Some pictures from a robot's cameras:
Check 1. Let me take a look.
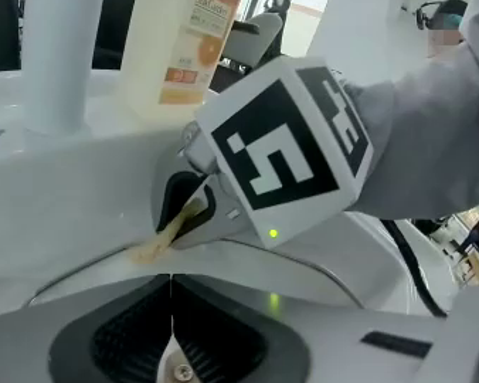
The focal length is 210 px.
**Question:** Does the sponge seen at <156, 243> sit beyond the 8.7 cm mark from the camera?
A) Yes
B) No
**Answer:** A)

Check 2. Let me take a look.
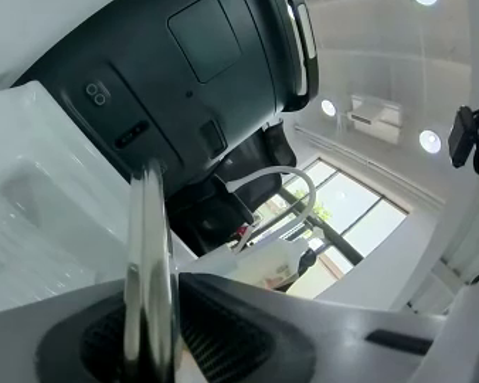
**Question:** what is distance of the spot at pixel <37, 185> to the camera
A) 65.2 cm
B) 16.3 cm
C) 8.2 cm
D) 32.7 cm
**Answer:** B)

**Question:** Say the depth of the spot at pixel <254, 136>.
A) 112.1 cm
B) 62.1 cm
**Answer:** A)

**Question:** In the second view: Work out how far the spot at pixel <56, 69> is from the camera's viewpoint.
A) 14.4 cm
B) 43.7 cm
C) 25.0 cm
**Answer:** C)

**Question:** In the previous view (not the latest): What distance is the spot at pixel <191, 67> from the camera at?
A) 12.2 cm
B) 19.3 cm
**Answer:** B)

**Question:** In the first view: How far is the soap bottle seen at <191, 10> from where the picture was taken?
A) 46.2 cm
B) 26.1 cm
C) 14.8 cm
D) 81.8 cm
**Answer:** C)

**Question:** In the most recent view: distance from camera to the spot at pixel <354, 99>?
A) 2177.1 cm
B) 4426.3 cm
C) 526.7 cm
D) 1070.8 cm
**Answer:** C)

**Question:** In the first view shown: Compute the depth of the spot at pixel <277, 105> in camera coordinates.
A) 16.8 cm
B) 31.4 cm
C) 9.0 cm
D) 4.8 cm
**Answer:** C)

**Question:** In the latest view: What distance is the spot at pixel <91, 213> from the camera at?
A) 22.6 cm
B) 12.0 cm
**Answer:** A)

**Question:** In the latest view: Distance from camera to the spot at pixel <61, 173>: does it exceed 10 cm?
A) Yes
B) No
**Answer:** A)

